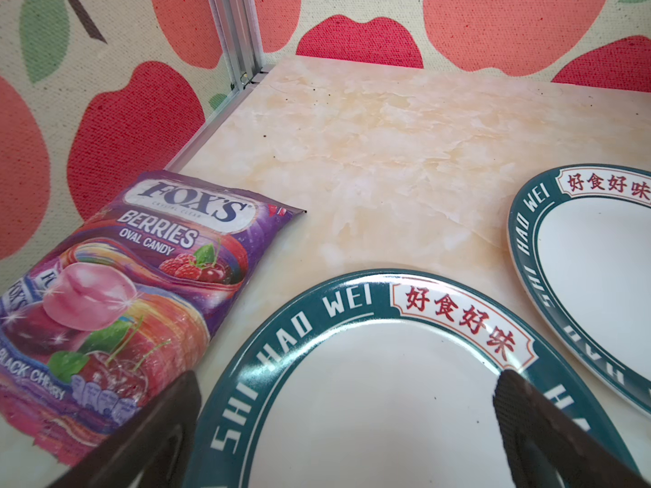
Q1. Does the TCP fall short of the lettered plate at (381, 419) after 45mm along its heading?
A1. Nope.

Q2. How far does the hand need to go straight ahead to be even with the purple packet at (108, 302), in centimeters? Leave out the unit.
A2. 5.7

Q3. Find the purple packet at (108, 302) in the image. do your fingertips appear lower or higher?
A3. Lower.

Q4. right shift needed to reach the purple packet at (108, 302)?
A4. Nope.

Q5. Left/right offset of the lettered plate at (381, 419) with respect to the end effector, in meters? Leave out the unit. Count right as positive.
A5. 0.017

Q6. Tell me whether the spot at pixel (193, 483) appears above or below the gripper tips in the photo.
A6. Below.

